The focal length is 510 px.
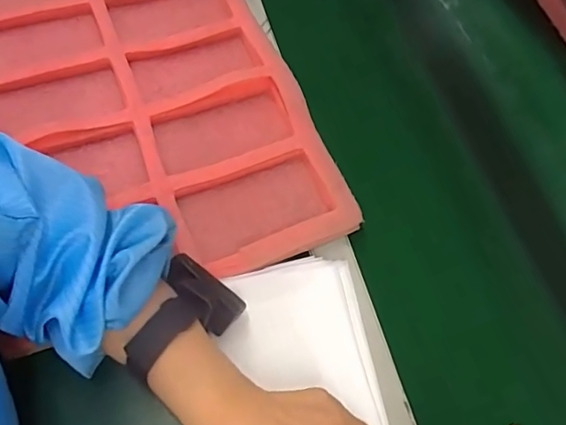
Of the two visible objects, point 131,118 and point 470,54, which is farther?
point 470,54

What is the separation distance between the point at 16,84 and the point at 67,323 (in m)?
0.306

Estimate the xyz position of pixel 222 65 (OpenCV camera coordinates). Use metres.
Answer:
(-0.070, -0.168, 0.558)

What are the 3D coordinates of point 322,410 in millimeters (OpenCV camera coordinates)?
(26, 137, 374)

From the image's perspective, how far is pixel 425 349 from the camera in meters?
0.528

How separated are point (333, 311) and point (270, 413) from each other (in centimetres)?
11.6

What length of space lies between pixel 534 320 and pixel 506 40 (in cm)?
39.2

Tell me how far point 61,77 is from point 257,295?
320mm

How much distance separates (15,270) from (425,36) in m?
0.579

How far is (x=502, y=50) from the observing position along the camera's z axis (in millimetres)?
690

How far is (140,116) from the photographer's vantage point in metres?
0.510

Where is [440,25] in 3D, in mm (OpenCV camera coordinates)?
(218, -262, 687)

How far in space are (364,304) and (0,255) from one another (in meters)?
0.309

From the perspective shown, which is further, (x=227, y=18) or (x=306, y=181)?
(x=227, y=18)

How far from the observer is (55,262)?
35.0cm

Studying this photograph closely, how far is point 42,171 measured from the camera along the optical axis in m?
0.357

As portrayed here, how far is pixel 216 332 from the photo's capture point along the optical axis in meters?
0.417

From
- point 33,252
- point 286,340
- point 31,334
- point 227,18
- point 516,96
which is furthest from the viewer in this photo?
point 516,96

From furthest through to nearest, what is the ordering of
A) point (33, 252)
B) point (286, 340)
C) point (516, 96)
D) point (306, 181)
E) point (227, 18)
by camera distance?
1. point (516, 96)
2. point (227, 18)
3. point (306, 181)
4. point (286, 340)
5. point (33, 252)

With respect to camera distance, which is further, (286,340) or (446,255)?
(446,255)

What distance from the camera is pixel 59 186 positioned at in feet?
1.174

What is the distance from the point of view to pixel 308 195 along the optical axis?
1.636ft

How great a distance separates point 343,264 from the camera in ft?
1.580
